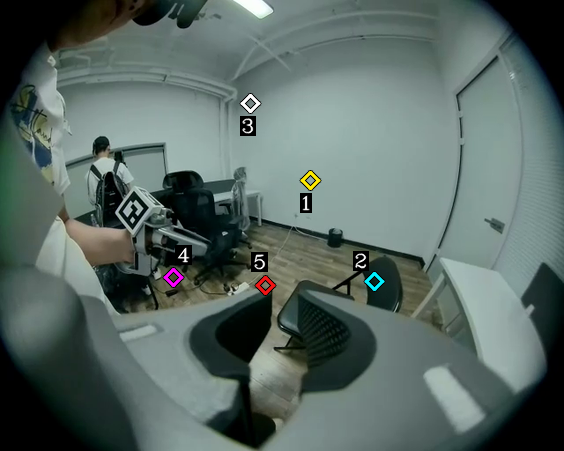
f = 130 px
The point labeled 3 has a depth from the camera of 7 ft.
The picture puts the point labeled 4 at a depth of 4 ft.
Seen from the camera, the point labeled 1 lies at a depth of 7 ft.
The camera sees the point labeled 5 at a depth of 4 ft.
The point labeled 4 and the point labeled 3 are 11 ft apart.
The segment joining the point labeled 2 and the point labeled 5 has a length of 4 ft.
